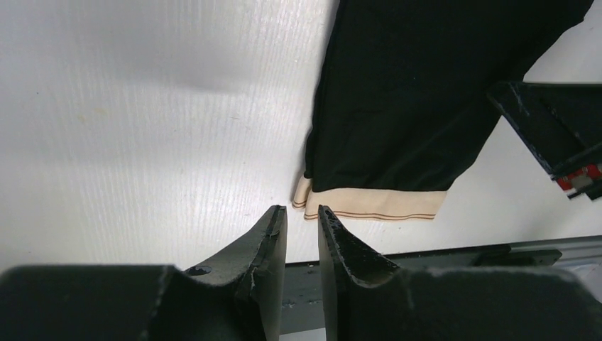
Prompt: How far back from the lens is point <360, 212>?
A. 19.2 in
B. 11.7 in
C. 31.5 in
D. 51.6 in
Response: B

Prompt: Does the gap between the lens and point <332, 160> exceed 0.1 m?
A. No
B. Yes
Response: B

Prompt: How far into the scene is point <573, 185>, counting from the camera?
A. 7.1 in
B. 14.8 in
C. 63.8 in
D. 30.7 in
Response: A

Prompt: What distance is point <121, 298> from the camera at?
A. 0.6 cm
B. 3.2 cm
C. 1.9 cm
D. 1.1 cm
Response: B

